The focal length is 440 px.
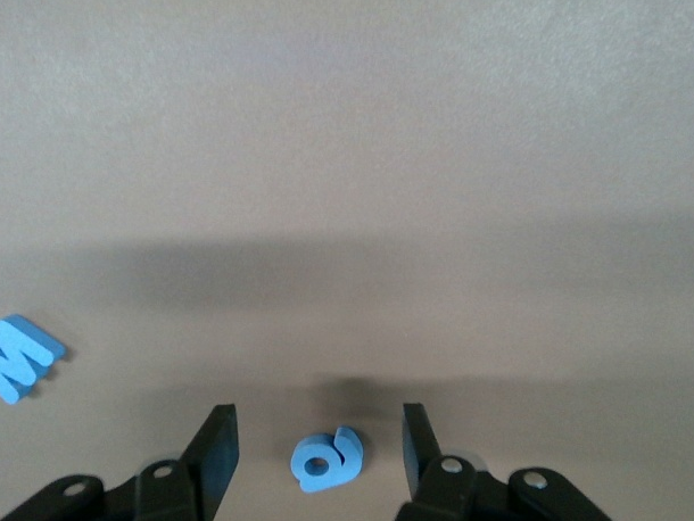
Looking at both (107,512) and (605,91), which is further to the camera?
(605,91)

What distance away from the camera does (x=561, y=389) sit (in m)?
0.187

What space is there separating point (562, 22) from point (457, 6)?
3.8 centimetres

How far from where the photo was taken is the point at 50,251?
0.652 ft

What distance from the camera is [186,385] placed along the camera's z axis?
0.207m

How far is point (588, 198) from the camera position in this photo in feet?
0.552

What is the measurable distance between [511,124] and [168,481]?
0.527ft

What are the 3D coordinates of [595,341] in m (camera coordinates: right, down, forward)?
(0.103, 0.034, 0.180)

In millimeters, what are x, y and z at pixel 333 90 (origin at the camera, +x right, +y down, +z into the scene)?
(-5, -66, 169)

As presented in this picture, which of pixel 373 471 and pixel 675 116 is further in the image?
pixel 373 471

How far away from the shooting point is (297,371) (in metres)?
0.198

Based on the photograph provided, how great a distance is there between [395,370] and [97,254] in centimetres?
14.3

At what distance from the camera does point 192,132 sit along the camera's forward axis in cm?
17.9

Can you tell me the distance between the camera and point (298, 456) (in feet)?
0.652

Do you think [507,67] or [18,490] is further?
[18,490]

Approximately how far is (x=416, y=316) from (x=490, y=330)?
3.1 cm

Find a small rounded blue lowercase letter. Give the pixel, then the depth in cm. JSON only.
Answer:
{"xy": [327, 460], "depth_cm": 19.7}

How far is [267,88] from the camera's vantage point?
0.172m
